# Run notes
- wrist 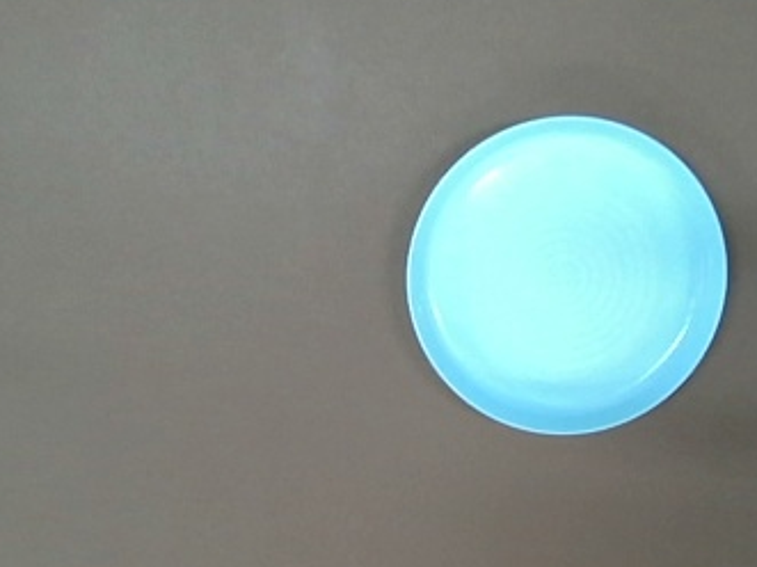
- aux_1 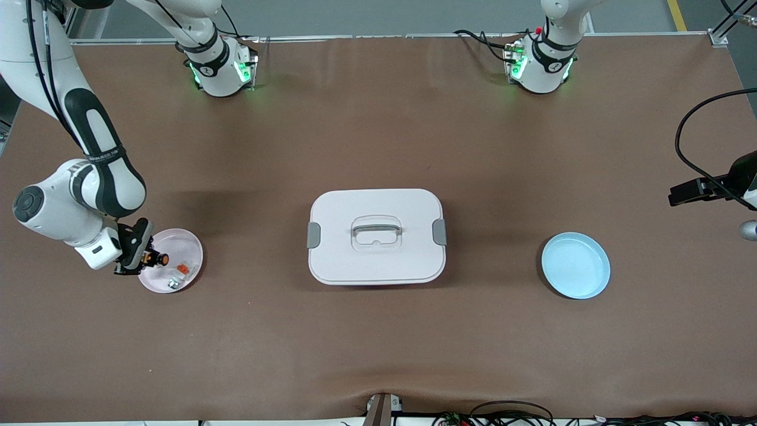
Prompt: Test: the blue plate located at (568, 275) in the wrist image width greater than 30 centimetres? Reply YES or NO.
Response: NO

